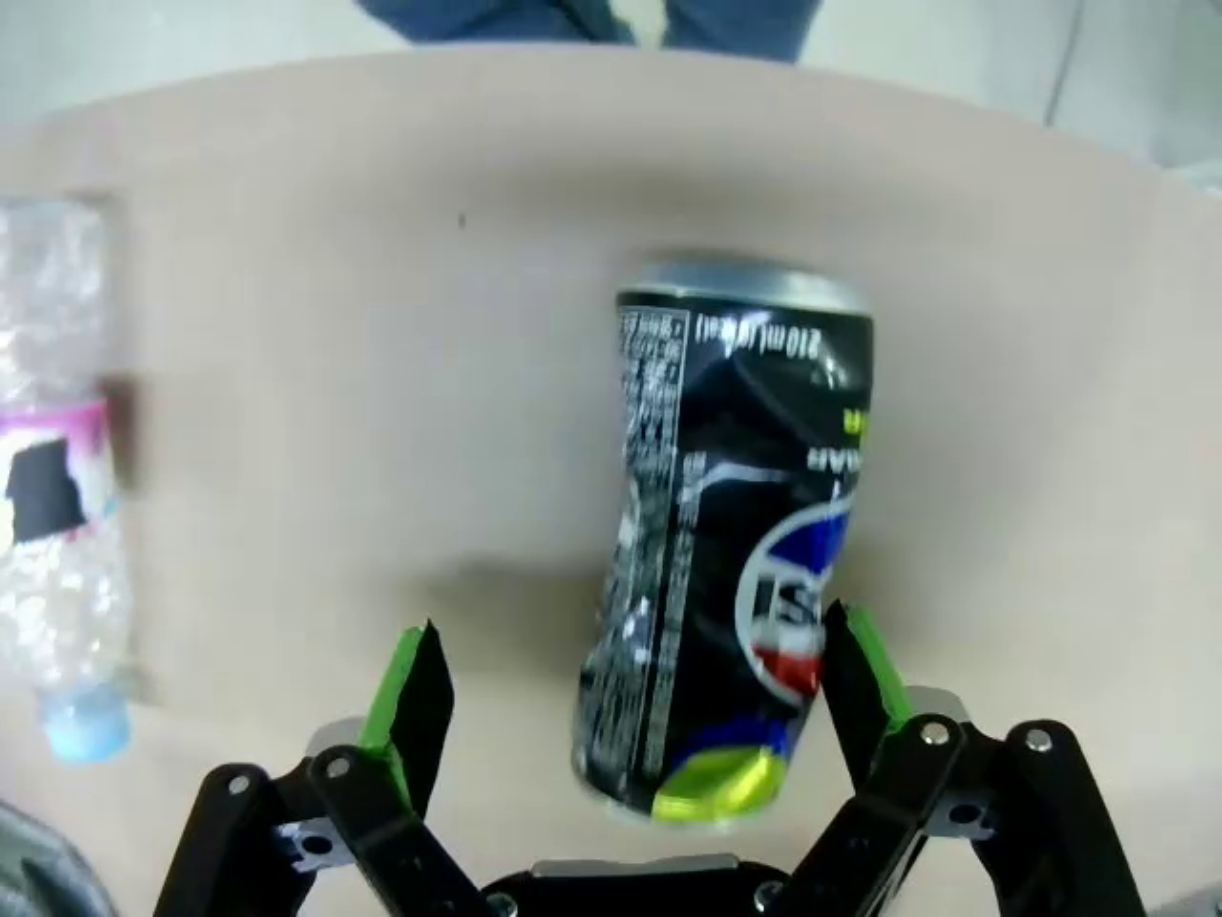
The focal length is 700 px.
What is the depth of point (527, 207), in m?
0.157
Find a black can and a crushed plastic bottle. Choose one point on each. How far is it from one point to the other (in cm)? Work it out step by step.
Black can: at (749, 358), depth ~ 11.4 cm
Crushed plastic bottle: at (65, 593), depth ~ 15.0 cm
Gap across the image ~ 18.4 cm
Depth gap = 15.0 - 11.4 = 3.6 cm
Distance = sqrt(gap across the image**2 + depth gap**2) = sqrt(18.4**2 + 3.6**2) = 18.7 cm
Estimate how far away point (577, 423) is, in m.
0.167
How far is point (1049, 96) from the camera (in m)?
0.781
